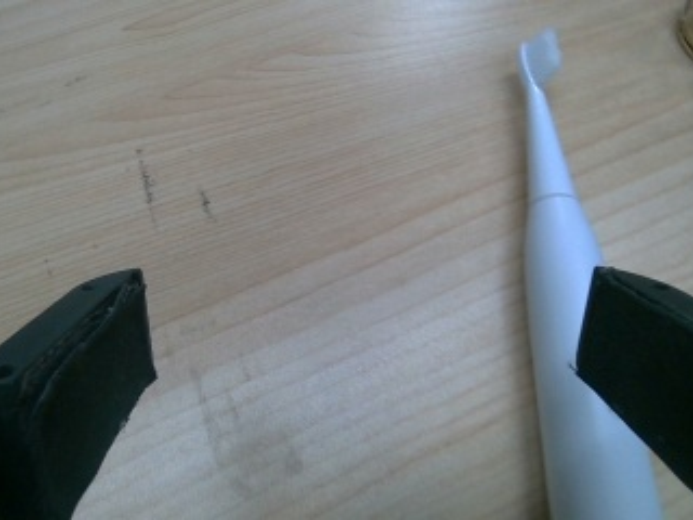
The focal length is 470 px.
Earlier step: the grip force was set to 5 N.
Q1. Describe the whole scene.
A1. A white toothbrush with a thick handle lies on a light wood-grain surface, on the right side of the view. Two dark gripper fingers reach in from the left and right edges, and the right one covers part of the handle. The surface has a few dark scuff marks, and a small part of another object shows in the top right corner.

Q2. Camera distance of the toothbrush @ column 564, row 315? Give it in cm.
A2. 14.1 centimeters

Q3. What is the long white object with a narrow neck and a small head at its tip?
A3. It is a toothbrush, and it looks like an electric one.

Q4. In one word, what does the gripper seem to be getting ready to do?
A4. Grasping

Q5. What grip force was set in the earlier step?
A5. 5 N

